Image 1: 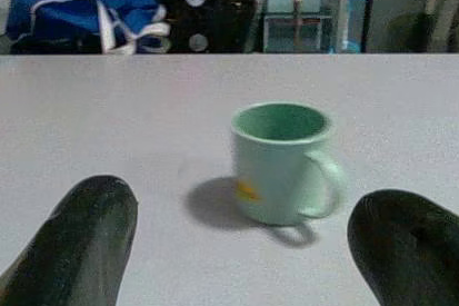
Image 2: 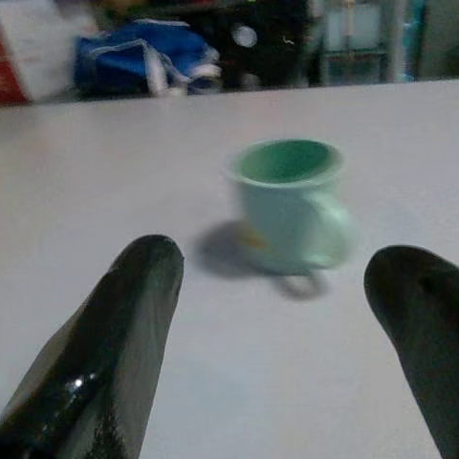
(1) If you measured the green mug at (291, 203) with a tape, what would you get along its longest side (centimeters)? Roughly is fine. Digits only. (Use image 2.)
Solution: 11
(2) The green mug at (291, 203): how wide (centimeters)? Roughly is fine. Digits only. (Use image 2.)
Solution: 7
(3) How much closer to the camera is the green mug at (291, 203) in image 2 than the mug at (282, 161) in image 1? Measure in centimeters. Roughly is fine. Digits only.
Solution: 8
